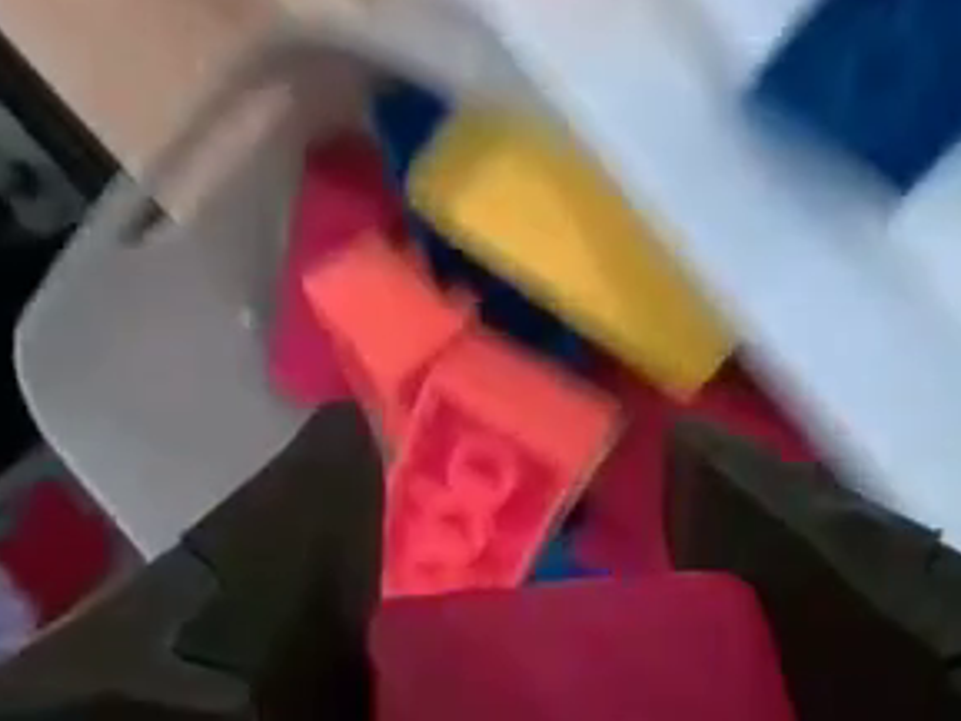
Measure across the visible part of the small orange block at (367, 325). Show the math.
Real span ≈ 3.0 cm
Edge pixels: (304, 277), (425, 370)
Apparent span = √((425 - 304)² + (370 - 277)²) = 153 px
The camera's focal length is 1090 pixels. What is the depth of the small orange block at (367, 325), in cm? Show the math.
Distance from the camera = focal length · real span / apparent span = 1090 · 3.0 / 153 = 21.4 cm
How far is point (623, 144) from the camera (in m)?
0.161
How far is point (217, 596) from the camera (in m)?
0.068
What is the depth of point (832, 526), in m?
0.078
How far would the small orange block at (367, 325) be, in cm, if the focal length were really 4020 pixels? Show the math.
Distance from the camera = focal length · real span / apparent span = 4020 · 3.0 / 153 = 78.8 cm
